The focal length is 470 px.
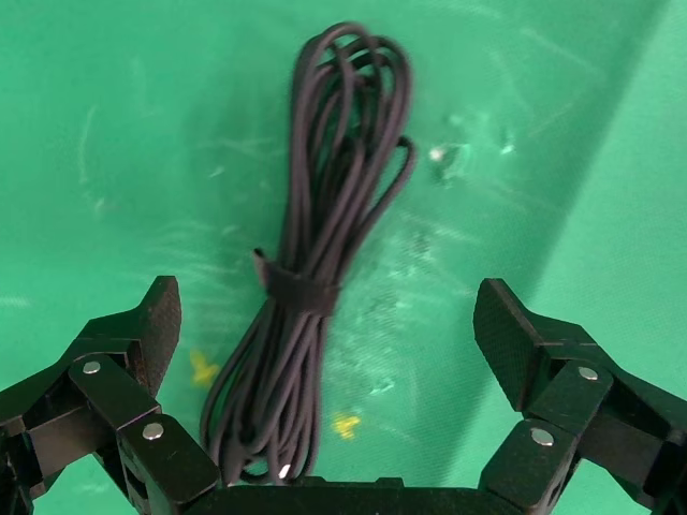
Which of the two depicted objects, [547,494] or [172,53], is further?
[172,53]

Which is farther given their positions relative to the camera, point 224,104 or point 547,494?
point 224,104

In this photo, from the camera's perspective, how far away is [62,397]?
0.10 metres

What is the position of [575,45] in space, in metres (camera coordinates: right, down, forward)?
(0.089, -0.082, 0.188)

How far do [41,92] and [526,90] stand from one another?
0.19 m

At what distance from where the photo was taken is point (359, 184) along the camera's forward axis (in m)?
0.17

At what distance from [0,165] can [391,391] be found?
185 mm

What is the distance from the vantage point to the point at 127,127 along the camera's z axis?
0.575 feet

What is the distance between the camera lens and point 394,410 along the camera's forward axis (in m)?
0.20

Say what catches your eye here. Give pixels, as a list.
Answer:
- cable (341, 160)

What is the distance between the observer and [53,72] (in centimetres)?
16.9

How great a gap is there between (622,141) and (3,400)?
22.3cm

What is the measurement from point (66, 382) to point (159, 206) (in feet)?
0.31

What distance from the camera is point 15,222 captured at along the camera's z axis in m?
0.18

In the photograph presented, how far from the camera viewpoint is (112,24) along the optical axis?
0.552ft

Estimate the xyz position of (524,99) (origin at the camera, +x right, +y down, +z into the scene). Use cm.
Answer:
(7.0, -6.2, 18.9)

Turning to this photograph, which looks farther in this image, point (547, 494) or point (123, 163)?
point (123, 163)

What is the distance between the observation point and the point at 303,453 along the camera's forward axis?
190 mm
